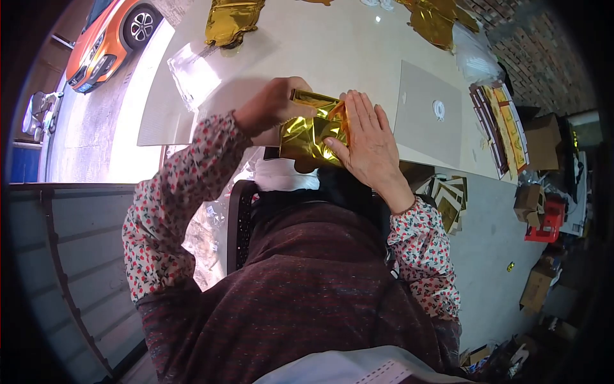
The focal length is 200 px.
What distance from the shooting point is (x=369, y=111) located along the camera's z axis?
29.6 centimetres

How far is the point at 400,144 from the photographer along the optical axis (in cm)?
30.7

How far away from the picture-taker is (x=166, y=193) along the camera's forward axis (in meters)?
0.197

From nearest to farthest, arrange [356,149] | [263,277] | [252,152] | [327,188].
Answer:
1. [263,277]
2. [356,149]
3. [327,188]
4. [252,152]

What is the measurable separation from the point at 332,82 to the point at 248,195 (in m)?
0.340

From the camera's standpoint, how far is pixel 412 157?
1.005ft

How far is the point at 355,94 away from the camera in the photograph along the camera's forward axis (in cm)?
29.6

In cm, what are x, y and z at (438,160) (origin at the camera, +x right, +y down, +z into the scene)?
(24.0, -5.8, 30.7)

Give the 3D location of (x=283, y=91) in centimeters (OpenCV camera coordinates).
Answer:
(-3.4, -12.9, 23.2)

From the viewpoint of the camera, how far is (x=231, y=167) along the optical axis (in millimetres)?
233

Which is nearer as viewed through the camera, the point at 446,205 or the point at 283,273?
the point at 283,273

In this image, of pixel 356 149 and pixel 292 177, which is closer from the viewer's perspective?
pixel 356 149

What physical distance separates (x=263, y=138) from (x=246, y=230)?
28.8 centimetres

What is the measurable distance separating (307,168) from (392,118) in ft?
0.600

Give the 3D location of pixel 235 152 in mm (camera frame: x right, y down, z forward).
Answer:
(-91, -47, 225)

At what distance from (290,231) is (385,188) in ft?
0.627

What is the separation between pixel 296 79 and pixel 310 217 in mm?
275

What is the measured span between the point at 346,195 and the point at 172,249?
380mm

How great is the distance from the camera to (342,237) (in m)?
0.344

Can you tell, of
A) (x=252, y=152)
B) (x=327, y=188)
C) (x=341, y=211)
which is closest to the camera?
(x=341, y=211)

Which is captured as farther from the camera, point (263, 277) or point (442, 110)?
point (442, 110)

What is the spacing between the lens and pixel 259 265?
0.888 ft

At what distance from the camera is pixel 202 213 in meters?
1.125
